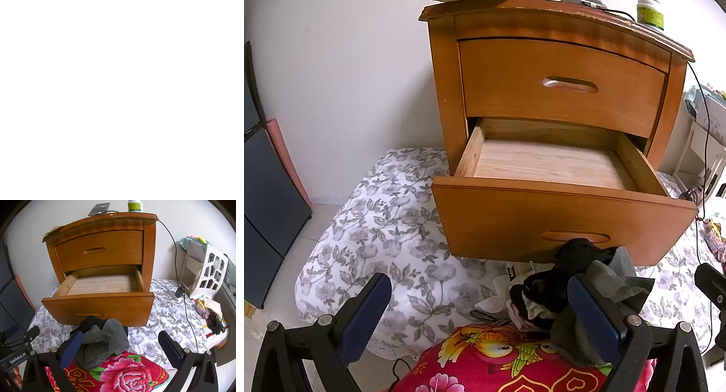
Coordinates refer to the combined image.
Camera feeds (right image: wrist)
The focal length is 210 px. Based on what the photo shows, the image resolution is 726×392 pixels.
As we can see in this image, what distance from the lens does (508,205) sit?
244 mm

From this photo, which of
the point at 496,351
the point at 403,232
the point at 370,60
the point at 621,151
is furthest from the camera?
the point at 370,60

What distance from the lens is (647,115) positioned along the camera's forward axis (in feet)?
0.995

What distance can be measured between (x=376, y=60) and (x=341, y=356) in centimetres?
92.1

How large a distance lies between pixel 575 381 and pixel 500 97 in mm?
422

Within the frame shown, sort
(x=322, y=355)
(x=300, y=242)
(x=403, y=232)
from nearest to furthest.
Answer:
(x=322, y=355) → (x=403, y=232) → (x=300, y=242)

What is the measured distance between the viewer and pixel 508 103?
355 millimetres

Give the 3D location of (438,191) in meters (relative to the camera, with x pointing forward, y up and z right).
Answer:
(0.243, 0.006, -0.054)

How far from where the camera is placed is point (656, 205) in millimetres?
203

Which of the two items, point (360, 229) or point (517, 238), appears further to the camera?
point (360, 229)

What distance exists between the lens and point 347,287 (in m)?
0.401

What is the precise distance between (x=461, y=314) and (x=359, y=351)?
353mm

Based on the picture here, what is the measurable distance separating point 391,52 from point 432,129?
0.372 m

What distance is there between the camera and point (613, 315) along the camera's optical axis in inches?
2.52

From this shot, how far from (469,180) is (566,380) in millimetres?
246

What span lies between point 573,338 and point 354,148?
1157 mm

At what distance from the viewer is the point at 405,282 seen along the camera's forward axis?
0.422m

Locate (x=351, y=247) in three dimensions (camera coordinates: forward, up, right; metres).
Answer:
(0.494, -0.134, -0.371)

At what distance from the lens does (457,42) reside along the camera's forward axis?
283 mm

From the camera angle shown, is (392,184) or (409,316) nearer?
(409,316)

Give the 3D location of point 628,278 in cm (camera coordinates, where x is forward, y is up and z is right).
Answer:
(19.4, -9.2, 17.0)

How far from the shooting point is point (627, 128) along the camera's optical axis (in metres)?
0.335

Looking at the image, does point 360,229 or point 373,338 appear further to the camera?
point 360,229
